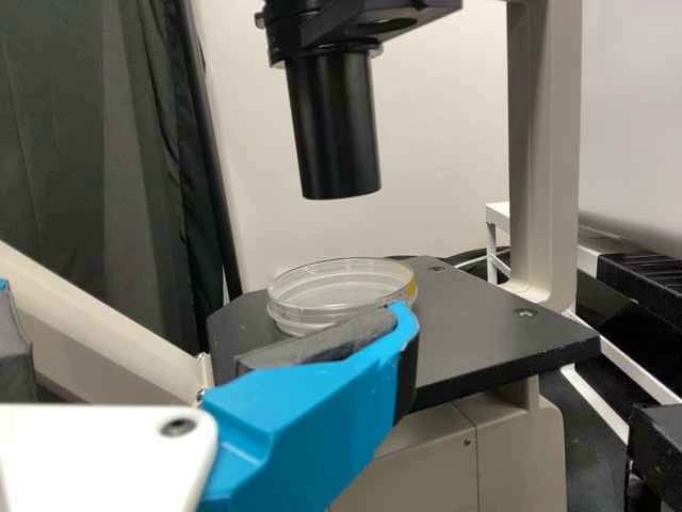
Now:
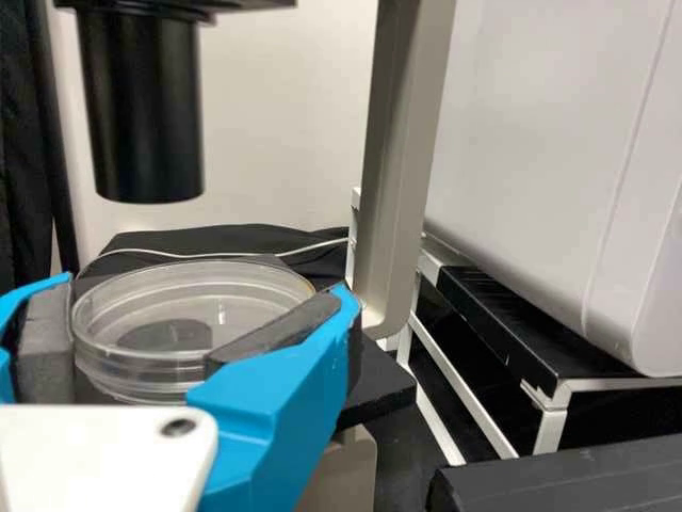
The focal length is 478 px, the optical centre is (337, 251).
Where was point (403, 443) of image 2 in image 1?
[584, 442]
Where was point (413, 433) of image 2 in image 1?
[595, 432]
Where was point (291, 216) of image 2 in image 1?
[427, 243]
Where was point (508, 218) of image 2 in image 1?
[670, 189]
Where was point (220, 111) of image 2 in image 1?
hidden
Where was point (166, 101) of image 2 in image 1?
[349, 115]
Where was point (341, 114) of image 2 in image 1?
[466, 137]
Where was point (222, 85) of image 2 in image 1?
hidden
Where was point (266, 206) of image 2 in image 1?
[402, 236]
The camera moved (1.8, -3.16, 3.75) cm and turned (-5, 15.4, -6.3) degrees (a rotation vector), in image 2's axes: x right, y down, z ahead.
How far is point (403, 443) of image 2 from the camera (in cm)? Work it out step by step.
In image 1: (584, 442)
Lens distortion: small
With the camera's turn undone = (584, 442) rotated by (5, -15.4, 6.3) degrees = (416, 397)
Parallax in y = 397 - 443 = -46 px
Pixels from centre = 397 - 251 = 146 px
Depth = (focal length × move down - pixels from centre × move ahead) / parallax = (478 × (-3.16) - 146 × 3.75) / (-46) = (-1510.48 - 547.5) / (-46) = -2057.98 / (-46) = 44.7 cm
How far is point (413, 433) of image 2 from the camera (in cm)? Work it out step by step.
In image 1: (595, 432)
Lens distortion: small
With the camera's turn undone = (595, 432) rotated by (5, -15.4, 6.3) degrees = (426, 389)
Parallax in y = 389 - 433 = -44 px
Pixels from centre = 389 - 251 = 138 px
Depth = (focal length × move down - pixels from centre × move ahead) / parallax = (478 × (-3.16) - 138 × 3.75) / (-44) = (-1510.48 - 517.5) / (-44) = -2027.98 / (-44) = 46.1 cm
